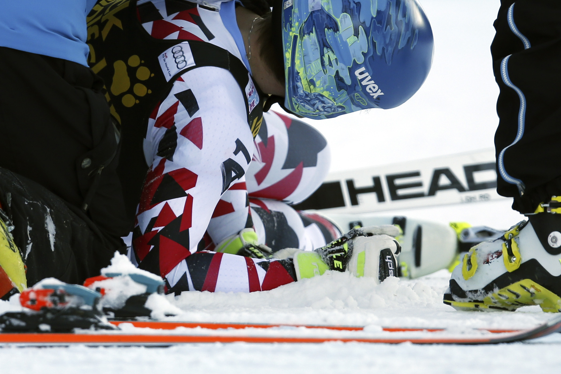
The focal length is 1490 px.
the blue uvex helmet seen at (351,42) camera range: 240cm
